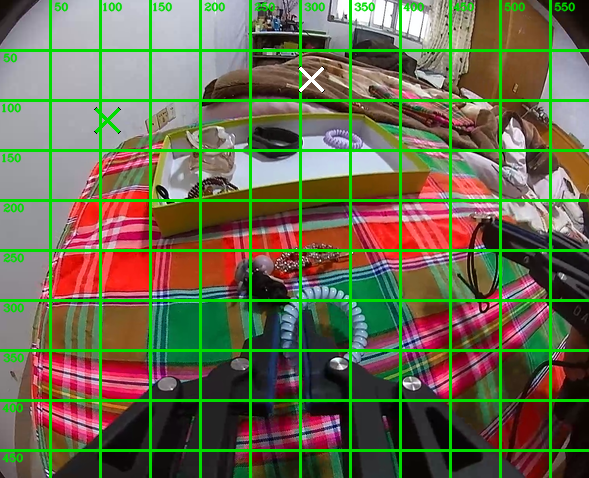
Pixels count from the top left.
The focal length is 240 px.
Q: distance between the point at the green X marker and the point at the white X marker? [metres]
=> 0.806 m.
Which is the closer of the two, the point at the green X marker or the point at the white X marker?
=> The point at the white X marker.
